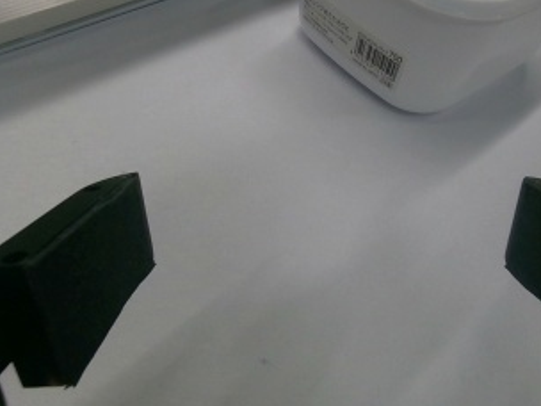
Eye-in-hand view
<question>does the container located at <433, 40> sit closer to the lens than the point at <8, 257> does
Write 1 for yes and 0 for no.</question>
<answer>0</answer>
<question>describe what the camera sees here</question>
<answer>Two dark gripper fingers are open over a mostly bare white surface, with a white plastic container bearing a barcode label at the top right and a pale ridged edge at the top left.</answer>
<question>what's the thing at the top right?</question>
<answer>white plastic tub with a barcode label</answer>
